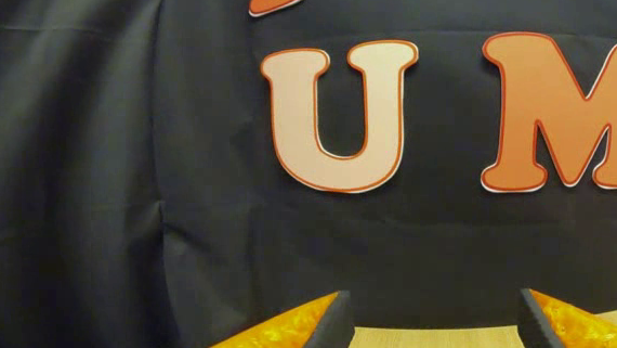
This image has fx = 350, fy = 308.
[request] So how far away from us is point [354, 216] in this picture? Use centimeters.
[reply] approx. 75.8 centimeters
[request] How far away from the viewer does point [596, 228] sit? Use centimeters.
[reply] approx. 52.6 centimeters
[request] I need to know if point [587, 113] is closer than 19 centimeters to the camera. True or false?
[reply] false
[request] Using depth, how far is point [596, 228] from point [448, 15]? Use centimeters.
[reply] approx. 60.7 centimeters
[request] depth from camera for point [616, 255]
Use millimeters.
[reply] approx. 514 millimeters
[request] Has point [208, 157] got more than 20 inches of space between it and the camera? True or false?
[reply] true
